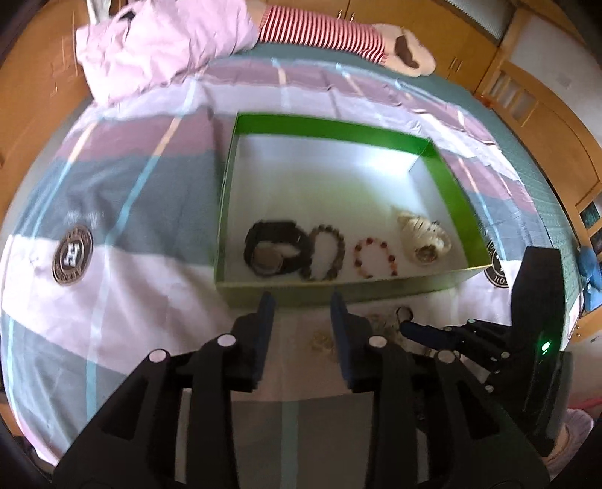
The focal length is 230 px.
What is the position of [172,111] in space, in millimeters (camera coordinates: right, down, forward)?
(-240, -241, 337)

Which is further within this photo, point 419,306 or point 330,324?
point 419,306

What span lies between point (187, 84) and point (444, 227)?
55.4cm

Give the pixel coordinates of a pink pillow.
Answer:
(162, 41)

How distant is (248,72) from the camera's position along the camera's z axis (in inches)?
17.80

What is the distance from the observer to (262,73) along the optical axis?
45.7cm

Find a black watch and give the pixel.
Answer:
(269,254)

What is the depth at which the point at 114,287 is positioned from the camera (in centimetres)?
18.1

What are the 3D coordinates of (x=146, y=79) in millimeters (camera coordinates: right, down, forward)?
(-353, -366, 343)

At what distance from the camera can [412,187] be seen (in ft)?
1.075

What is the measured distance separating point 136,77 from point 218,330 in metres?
0.553

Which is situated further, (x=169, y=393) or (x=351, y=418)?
(x=351, y=418)

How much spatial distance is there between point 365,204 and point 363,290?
0.467 ft

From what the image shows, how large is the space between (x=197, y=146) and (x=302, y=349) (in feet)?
0.973

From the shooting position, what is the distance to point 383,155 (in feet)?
1.020

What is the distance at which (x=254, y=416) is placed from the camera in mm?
154

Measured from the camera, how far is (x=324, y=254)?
0.246 meters

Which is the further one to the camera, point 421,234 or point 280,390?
point 421,234

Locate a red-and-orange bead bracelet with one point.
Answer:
(375, 257)

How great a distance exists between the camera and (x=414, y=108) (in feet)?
1.661

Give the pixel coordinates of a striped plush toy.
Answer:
(338, 36)

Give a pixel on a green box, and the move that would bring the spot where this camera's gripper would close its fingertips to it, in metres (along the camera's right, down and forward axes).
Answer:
[338, 129], offset (0.048, -0.175, 0.140)

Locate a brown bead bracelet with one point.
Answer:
(326, 256)
